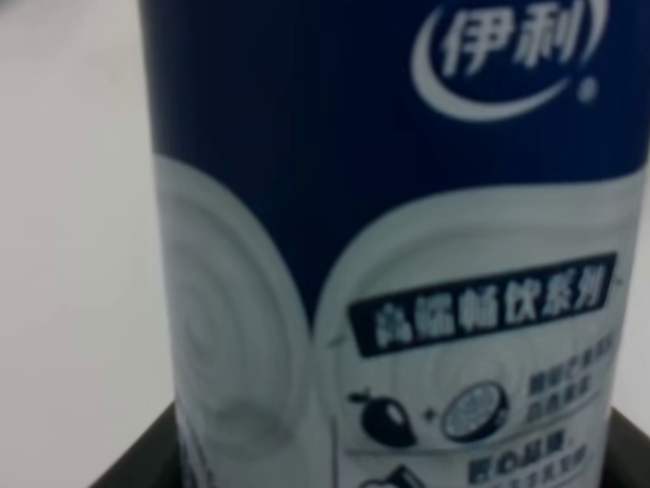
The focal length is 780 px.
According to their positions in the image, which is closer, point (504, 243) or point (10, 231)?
point (504, 243)

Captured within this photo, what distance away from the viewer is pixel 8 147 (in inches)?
15.42

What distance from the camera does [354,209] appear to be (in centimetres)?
6.6

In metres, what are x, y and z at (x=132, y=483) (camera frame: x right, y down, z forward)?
(-0.020, 0.025, 0.082)

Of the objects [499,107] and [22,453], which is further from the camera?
[22,453]

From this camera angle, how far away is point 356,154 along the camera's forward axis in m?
0.065

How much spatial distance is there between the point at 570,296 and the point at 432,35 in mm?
28

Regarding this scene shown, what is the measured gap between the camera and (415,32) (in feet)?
0.204

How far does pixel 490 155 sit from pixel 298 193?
0.055ft

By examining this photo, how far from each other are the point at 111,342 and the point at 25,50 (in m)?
0.159

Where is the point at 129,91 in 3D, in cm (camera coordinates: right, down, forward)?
(-9.6, -7.5, 39.6)

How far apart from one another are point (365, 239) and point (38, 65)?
378mm

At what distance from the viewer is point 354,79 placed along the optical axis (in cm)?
6.3

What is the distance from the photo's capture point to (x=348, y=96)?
6.3 cm

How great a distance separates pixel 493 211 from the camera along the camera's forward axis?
68 millimetres

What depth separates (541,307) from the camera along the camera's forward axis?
72mm

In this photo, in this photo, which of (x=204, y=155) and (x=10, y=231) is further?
(x=10, y=231)

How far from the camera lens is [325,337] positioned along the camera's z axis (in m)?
0.069

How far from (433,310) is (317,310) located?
10mm

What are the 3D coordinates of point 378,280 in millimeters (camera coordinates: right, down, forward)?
(5, 3, 68)

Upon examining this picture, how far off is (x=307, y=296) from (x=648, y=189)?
32.5 cm
